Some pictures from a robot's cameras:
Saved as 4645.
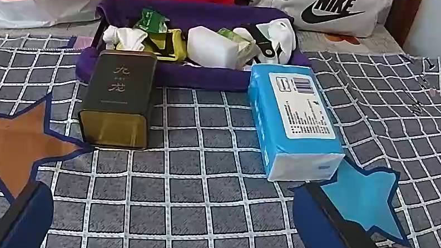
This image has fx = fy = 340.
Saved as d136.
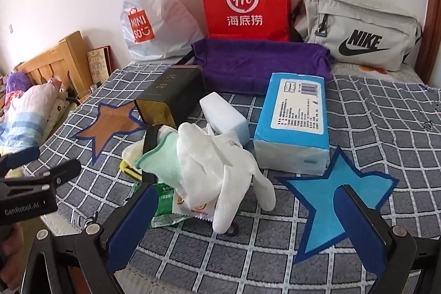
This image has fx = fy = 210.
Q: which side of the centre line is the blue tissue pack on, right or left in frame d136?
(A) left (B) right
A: B
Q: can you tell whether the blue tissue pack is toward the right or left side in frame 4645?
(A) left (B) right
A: B
